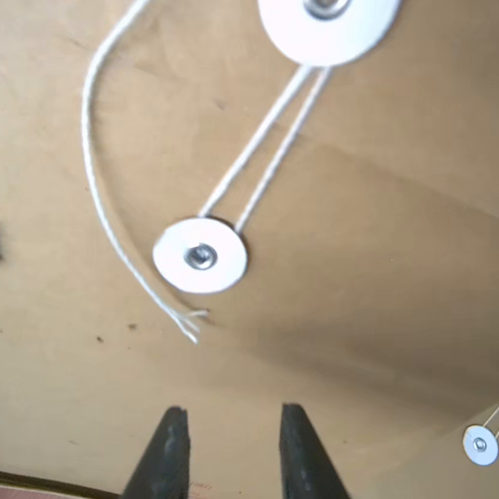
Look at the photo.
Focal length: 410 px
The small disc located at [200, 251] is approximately 23mm in width.
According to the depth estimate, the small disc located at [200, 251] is 101mm from the camera.
